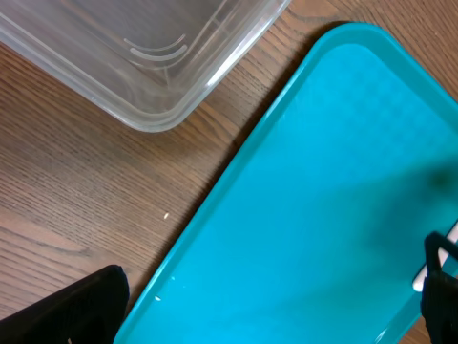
Operator: Which way should the end effector shift to line up with the teal tray at 288,270, left or right?
Robot: Right, that's it.
Operator: Would a 0.4 metres advance of the TCP along its approach vector fall short of the teal tray at 288,270?
Robot: no
